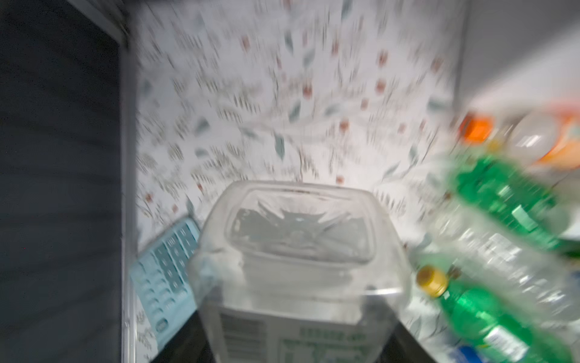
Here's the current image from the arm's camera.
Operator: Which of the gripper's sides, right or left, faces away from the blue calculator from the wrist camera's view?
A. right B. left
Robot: A. right
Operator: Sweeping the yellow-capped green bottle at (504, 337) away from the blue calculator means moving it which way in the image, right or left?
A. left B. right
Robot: B. right
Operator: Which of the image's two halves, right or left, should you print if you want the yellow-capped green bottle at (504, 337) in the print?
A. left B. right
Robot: B. right
